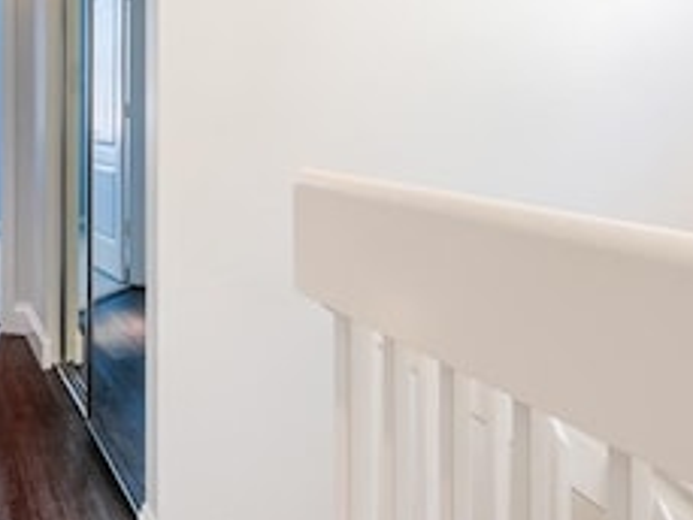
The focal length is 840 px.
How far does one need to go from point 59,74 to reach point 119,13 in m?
1.25

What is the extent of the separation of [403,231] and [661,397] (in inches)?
12.0

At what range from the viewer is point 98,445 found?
2931 mm

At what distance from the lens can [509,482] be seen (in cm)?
71

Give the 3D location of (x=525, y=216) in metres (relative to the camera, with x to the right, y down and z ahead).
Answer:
(0.12, -0.03, 0.58)

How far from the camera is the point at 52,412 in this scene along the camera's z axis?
3.32 m

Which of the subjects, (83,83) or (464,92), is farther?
(83,83)

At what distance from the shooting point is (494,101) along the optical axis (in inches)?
93.8

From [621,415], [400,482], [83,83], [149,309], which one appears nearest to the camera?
[621,415]

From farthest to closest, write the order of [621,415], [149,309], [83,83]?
[83,83] → [149,309] → [621,415]

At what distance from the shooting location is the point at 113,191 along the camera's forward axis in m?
2.73

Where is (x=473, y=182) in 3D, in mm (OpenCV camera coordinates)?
(370, -229, 2384)

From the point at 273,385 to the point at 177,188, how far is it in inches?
21.5

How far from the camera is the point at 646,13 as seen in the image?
105 inches

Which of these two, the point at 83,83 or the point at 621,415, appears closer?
the point at 621,415

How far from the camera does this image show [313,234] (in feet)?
2.95

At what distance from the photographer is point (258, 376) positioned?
2.15 metres

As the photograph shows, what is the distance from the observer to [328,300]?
0.88 m

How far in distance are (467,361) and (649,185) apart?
2.32 metres

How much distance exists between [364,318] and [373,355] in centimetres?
8

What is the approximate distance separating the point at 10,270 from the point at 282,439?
2610mm

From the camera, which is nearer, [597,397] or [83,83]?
[597,397]

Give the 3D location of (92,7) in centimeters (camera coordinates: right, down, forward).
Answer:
(-86, -88, 287)
